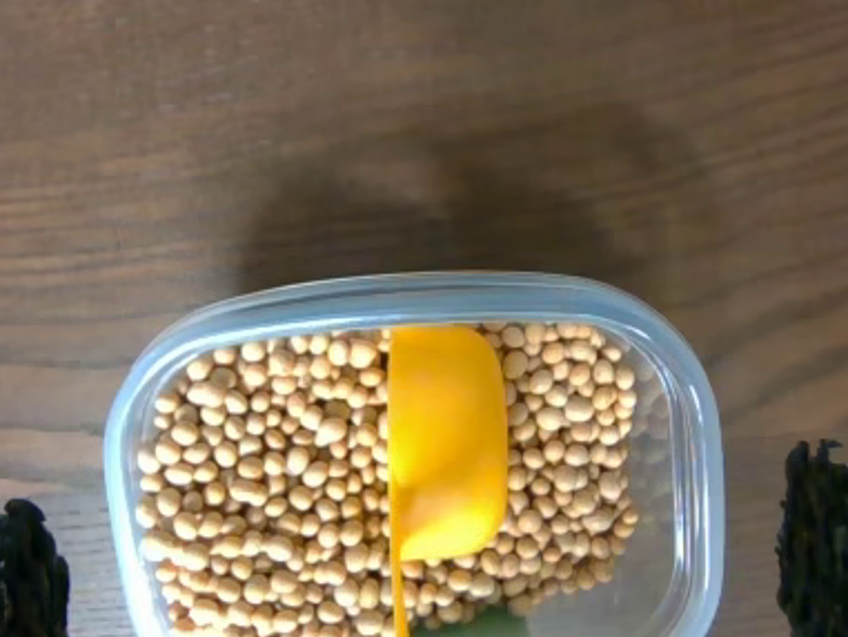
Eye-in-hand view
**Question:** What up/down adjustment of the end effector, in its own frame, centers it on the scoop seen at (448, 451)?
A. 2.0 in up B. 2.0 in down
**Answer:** B

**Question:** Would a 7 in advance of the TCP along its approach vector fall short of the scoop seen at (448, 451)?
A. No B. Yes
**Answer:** A

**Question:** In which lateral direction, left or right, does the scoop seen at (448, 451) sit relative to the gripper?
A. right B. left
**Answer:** A

